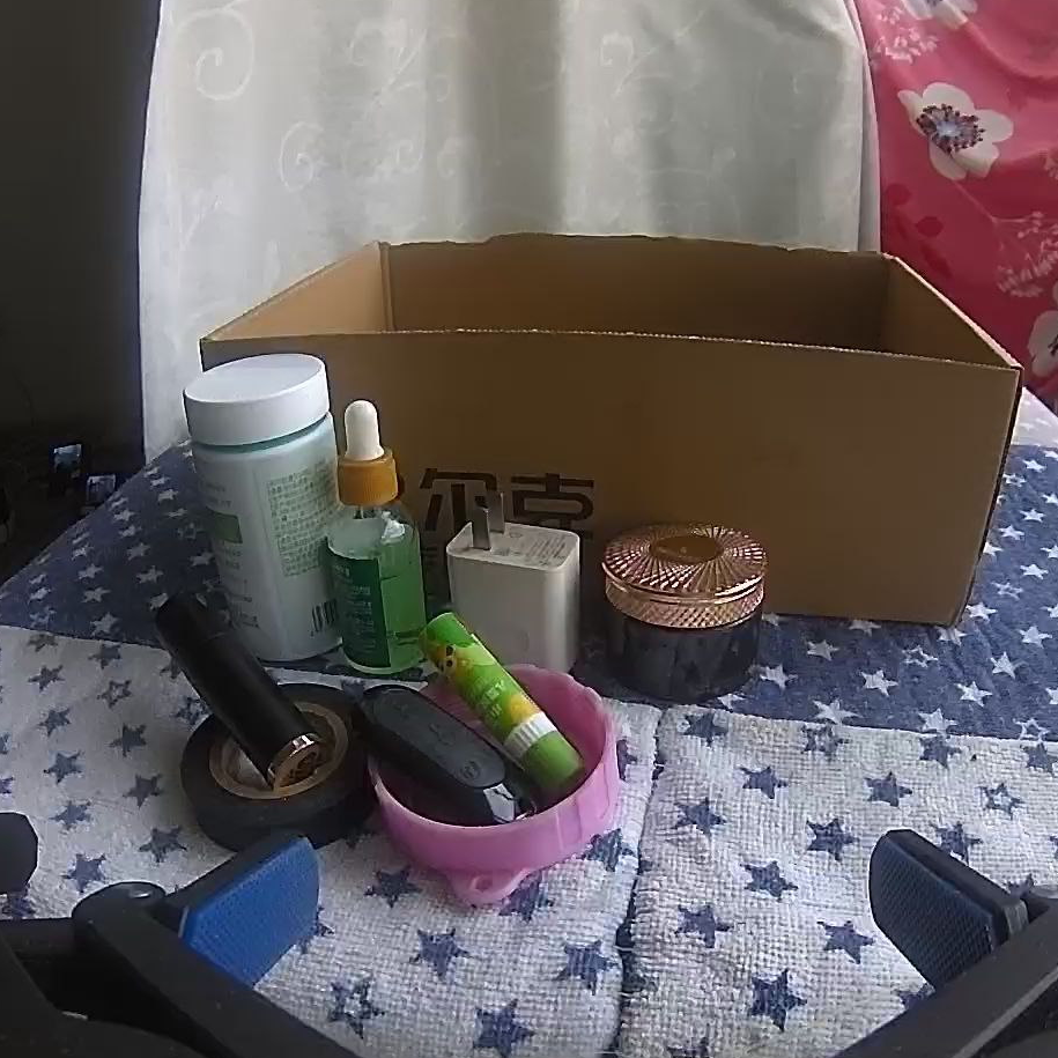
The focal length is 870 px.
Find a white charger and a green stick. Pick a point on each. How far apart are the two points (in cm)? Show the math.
White charger: at (516, 590), depth ≈ 28.3 cm
Green stick: at (500, 700), depth ≈ 24.6 cm
Difference across the image ≈ 3.3 cm
Depth difference = 28.3 − 24.6 = 3.7 cm
Total distance = √(difference across the image² + depth difference²) = √(3.3² + 3.7²) = 5.0 cm
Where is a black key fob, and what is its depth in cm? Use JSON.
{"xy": [441, 753], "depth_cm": 23.2}
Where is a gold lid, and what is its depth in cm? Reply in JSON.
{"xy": [685, 606], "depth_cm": 27.2}
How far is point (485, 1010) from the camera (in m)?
0.196
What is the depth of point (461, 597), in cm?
29.1
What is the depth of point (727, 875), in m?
0.228
